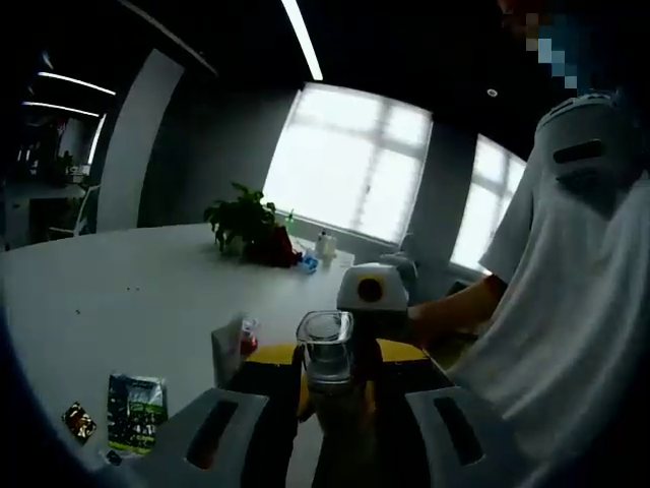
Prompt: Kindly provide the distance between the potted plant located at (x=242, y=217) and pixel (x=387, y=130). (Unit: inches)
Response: 83.5

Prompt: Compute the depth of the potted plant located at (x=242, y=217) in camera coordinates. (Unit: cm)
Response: 95.4

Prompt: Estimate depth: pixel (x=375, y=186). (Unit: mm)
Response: 2390

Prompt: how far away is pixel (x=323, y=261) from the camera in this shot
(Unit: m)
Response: 1.414

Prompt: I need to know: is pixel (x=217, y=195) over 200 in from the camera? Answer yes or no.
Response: no

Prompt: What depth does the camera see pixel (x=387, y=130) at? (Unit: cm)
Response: 227.4

